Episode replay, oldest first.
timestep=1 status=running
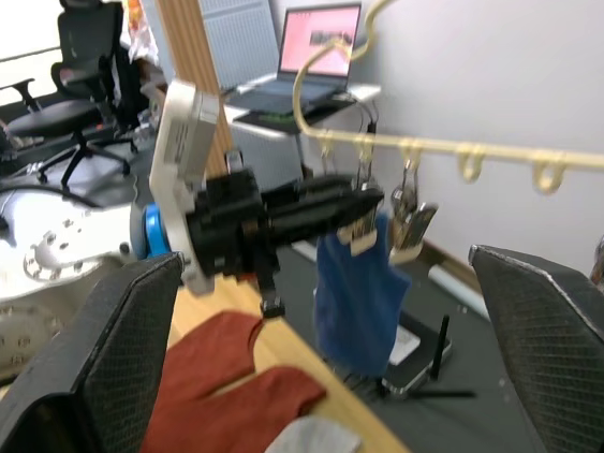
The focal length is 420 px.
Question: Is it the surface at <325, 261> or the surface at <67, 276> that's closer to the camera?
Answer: The surface at <67, 276>

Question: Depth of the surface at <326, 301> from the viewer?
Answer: 13.2 inches

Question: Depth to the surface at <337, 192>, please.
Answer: 9.8 inches

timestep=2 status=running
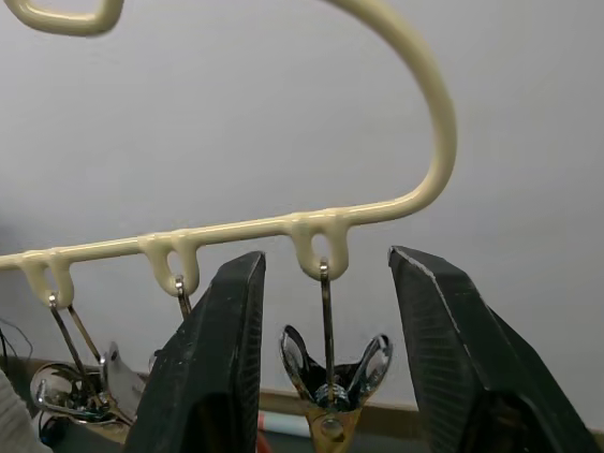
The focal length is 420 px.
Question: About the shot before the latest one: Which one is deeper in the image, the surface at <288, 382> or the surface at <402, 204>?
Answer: The surface at <288, 382>

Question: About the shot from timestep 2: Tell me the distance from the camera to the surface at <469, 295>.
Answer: 3.0 inches

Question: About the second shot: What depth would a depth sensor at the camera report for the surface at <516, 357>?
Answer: 2.6 inches

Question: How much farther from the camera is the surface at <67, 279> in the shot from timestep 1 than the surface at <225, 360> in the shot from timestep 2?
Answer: 6.1 inches

